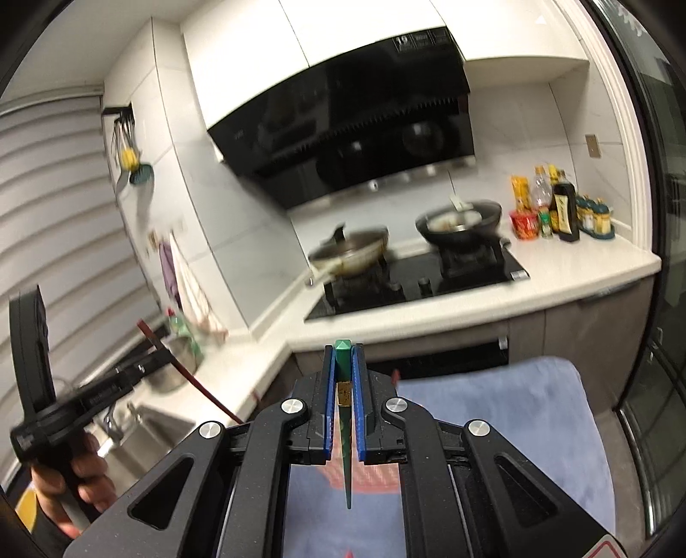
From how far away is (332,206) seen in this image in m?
1.21

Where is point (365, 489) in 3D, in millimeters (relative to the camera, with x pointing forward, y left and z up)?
(352, -35, -335)

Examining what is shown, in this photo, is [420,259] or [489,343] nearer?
[489,343]

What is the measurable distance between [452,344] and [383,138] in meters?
0.76

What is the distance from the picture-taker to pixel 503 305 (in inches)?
23.58

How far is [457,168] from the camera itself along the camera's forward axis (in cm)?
98.1

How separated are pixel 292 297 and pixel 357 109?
79.9cm

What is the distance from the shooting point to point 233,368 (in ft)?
2.53

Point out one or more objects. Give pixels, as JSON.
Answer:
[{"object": "green chopstick", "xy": [344, 412]}]

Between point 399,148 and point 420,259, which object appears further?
point 420,259

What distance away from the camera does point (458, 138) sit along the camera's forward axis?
0.82m

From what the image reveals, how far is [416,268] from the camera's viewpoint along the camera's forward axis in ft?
3.30

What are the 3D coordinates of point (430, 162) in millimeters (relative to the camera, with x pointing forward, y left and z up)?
(937, -340, 500)

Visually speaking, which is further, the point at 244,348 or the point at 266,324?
the point at 266,324

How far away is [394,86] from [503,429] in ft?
2.95

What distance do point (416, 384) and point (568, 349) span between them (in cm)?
54.7

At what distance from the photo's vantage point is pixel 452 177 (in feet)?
3.30

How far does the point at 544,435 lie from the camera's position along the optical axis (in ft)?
0.98
